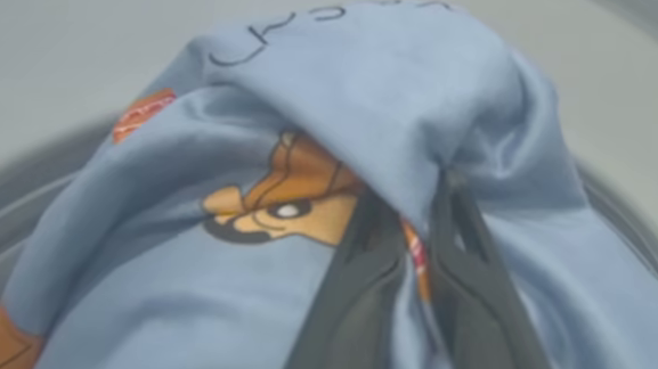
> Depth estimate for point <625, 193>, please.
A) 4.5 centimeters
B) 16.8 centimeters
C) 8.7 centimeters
B)
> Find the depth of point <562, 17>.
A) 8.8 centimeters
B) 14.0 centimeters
B)
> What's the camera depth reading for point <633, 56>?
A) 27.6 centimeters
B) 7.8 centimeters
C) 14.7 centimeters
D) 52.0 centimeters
C)
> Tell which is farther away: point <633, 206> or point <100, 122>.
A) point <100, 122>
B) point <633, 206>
B)
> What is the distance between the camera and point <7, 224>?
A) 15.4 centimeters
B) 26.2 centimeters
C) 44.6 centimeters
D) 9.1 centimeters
A)
